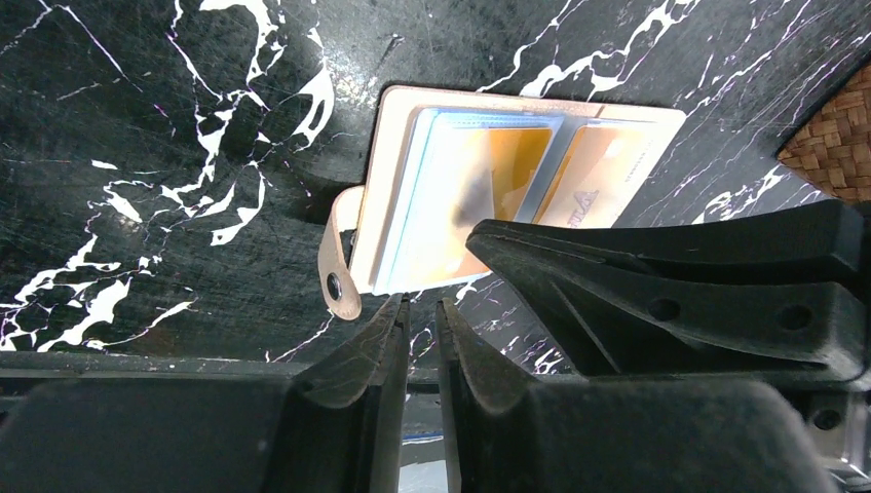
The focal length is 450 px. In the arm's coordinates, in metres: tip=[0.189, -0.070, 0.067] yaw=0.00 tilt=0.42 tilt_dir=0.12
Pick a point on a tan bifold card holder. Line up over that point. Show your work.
Tan bifold card holder: pixel (482, 156)
Spot straight below the gripper: (371, 211)
Offset right in the picture ≈ 0.048 m
Offset up in the picture ≈ 0.016 m
Picture right, in the arm's axes = (cos(yaw), sin(yaw)) = (cos(0.00), sin(0.00)) = (1.000, 0.000)
Picture up, in the arm's axes = (-sin(yaw), cos(yaw)) = (0.000, 1.000)
Move = offset right × picture right + offset up × picture up = 0.048 × (1.000, 0.000) + 0.016 × (0.000, 1.000) = (0.048, 0.016) m
Goal = tip + move = (0.189, -0.070) + (0.048, 0.016) = (0.237, -0.054) m
Length of the move = √(0.048² + 0.016²) = 0.051 m
Lined up already (within 0.02 m)? 0.051 ≥ 0.02, so no
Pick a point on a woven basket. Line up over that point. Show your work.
Woven basket: pixel (827, 153)
Spot straight below the gripper: (371, 211)
Offset right in the picture ≈ 0.291 m
Offset up in the picture ≈ -0.038 m (as if seen from straight overhead; perspective puts the point's pixel above the landing spot)
Picture right, in the arm's axes = (cos(yaw), sin(yaw)) = (cos(0.00), sin(0.00)) = (1.000, 0.000)
Picture up, in the arm's axes = (-sin(yaw), cos(yaw)) = (0.000, 1.000)
Move = offset right × picture right + offset up × picture up = 0.291 × (1.000, 0.000) + (-0.038) × (0.000, 1.000) = (0.291, -0.038) m
Goal = tip + move = (0.189, -0.070) + (0.291, -0.038) = (0.480, -0.108) m
Length of the move = √(0.291² + (-0.038)²) = 0.293 m
Lined up already (within 0.02 m)? 0.293 ≥ 0.02, so no
